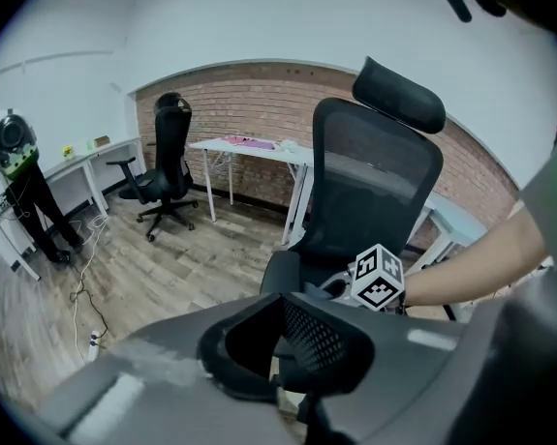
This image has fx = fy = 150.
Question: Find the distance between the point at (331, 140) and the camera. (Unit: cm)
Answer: The camera is 35.8 centimetres from the point at (331, 140).

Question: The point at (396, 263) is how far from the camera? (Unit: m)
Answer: Roughly 0.205 metres.

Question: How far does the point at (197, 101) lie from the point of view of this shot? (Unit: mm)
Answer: Maybe 1126 millimetres.

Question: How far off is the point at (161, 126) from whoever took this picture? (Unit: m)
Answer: The point at (161, 126) sits about 0.627 metres away.

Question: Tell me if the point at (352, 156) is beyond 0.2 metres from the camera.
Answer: yes

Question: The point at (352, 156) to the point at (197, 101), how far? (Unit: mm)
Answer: Straight line: 1676 millimetres.

